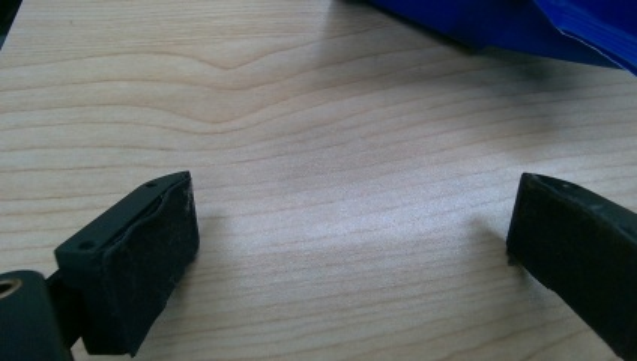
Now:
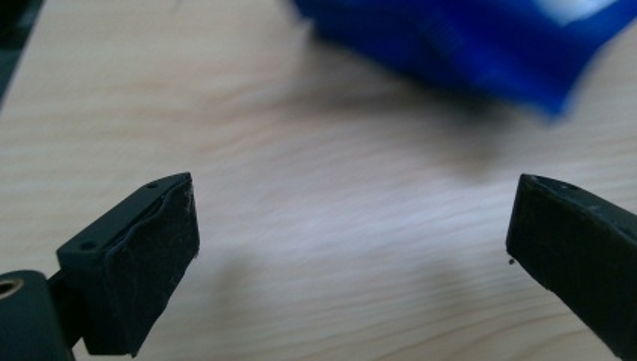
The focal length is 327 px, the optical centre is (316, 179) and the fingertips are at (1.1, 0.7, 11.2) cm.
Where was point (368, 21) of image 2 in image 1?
out of view
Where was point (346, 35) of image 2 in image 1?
out of view
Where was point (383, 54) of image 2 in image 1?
[427, 15]
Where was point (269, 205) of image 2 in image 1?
[292, 185]
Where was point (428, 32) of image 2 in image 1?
out of view
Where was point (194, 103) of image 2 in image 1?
[207, 68]
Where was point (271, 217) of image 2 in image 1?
[294, 198]
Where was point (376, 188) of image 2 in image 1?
[419, 165]
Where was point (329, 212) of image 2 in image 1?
[364, 193]
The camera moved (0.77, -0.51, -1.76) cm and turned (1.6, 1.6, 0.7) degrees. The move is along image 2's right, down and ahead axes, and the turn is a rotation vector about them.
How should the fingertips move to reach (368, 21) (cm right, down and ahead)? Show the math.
In image 1: out of view, so can't triangulate
Depth by eye ~ 13.0 cm
Right of the camera = (x - centre x) * depth / focal length = (368 - 316) * 13.0 / 327 = 2.1 cm
Down from the camera = (y - centre y) * depth / focal length = (21 - 179) * 13.0 / 327 = -6.3 cm
Offset = (right, down, depth) - fingertips = (2.1, -6.3, 13.0) - (1.1, 0.7, 11.2) = (1.0, -7.0, 1.8) cm
Between the fingers? no
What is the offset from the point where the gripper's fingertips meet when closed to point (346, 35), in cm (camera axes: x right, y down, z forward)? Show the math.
In image 1: out of view, so can't triangulate
Depth by eye ~ 14.4 cm
Right of the camera = (x - centre x) * depth / focal length = (346 - 316) * 14.4 / 327 = 1.3 cm
Down from the camera = (y - centre y) * depth / focal length = (35 - 179) * 14.4 / 327 = -6.3 cm
Offset = (right, down, depth) - fingertips = (1.3, -6.3, 14.4) - (1.1, 0.7, 11.2) = (0.2, -7.0, 3.2) cm
Between the fingers? no
